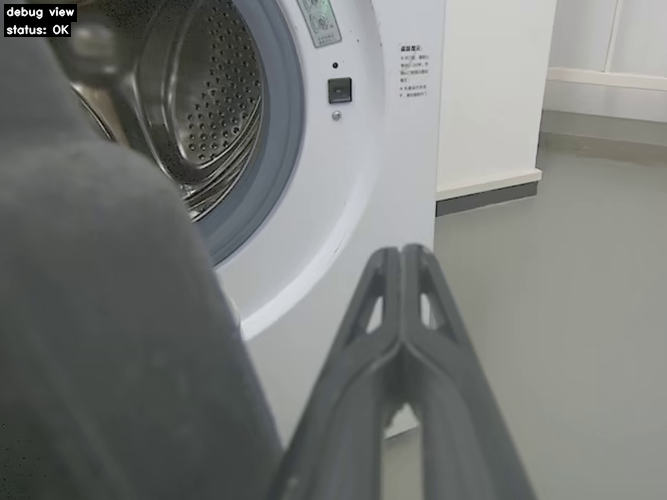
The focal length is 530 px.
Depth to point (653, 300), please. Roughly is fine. 37 inches from the camera.
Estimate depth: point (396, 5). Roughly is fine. 17 inches.
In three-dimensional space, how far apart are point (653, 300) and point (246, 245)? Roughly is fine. Straight line: 32 inches.
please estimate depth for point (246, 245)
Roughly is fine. It's 20 inches away.
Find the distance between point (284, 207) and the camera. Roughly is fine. Approximately 20 inches.
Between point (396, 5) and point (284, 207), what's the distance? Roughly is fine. About 8 inches apart.
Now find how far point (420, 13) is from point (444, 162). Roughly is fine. That's roughly 32 inches.
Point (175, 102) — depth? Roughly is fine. The camera is 31 inches from point (175, 102).
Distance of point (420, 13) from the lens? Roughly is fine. Around 17 inches.
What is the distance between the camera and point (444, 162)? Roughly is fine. Around 49 inches.
